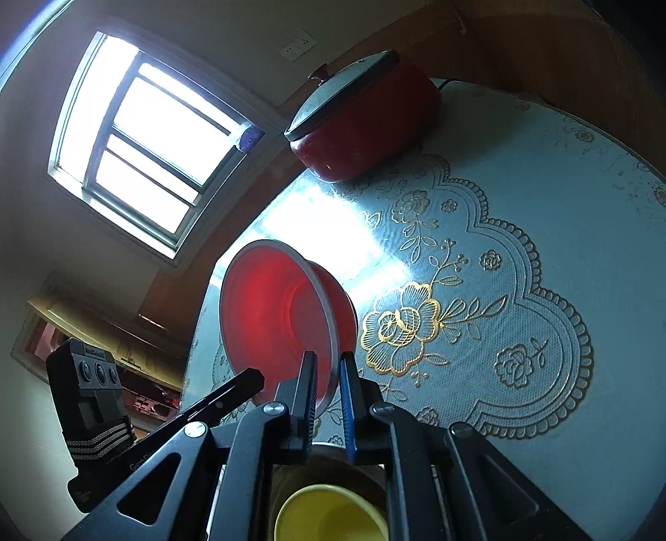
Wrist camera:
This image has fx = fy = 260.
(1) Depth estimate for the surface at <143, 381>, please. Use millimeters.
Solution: The depth of the surface at <143, 381> is 2663 mm.
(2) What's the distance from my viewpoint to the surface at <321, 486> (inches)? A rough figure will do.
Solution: Measured from the camera, the surface at <321, 486> is 6 in away.
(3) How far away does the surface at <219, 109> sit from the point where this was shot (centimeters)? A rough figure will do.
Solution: In camera coordinates, the surface at <219, 109> has a depth of 105 cm.
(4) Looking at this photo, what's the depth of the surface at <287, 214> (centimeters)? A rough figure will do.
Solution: The distance from the camera to the surface at <287, 214> is 61 cm.
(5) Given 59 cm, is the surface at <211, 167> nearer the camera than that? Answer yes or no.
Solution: no
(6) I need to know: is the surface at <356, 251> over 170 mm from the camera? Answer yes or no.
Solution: yes
